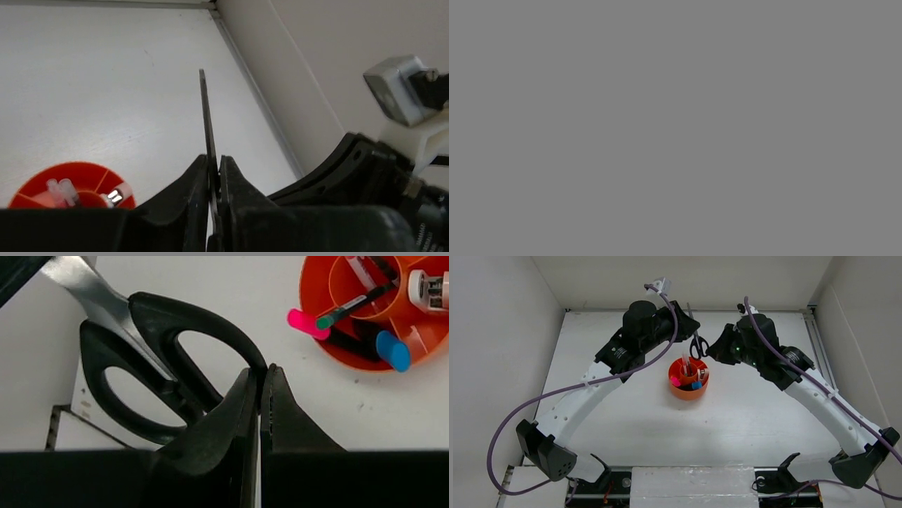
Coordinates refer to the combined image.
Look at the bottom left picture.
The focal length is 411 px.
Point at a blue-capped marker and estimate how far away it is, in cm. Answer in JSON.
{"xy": [393, 351], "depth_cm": 31.2}
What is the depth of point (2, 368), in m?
0.67
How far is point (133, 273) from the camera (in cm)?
67.1
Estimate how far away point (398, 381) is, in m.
0.42
